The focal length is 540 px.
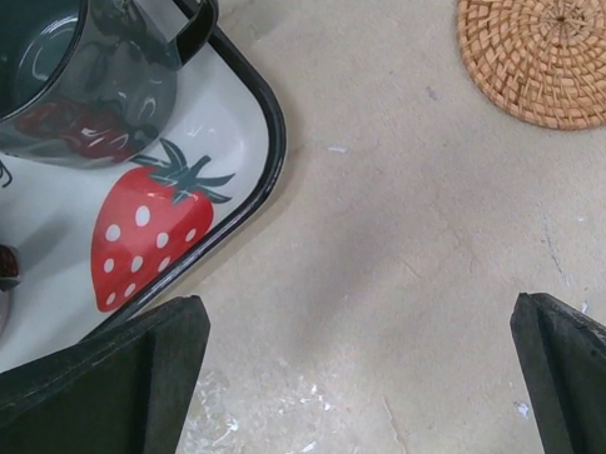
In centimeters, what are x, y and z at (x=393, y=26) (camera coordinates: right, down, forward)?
(4.5, -10.0, 26.3)

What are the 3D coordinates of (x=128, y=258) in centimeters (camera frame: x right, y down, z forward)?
(-8.2, 1.5, 27.5)

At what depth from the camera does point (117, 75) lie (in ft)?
0.715

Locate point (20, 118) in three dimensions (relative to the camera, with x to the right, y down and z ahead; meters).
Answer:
(-0.092, -0.036, 0.193)

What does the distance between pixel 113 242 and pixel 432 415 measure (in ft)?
0.570

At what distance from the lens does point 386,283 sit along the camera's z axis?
0.255 metres

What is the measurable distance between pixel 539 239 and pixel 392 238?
70 mm

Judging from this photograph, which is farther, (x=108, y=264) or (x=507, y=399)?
(x=108, y=264)

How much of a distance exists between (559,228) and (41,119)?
0.714 ft

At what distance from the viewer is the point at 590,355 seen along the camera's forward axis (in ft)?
0.308

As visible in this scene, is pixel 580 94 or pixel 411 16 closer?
pixel 580 94

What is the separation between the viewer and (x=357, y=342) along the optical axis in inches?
10.05

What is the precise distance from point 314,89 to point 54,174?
0.444 feet

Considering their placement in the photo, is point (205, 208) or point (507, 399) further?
point (205, 208)

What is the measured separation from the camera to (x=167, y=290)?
0.272 m

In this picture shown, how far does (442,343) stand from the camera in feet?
0.812

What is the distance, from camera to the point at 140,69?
0.232 metres

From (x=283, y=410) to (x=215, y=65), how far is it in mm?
168

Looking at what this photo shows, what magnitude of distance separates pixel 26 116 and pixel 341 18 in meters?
0.149

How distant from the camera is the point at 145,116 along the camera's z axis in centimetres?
25.5

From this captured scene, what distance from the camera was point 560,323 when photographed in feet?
0.370
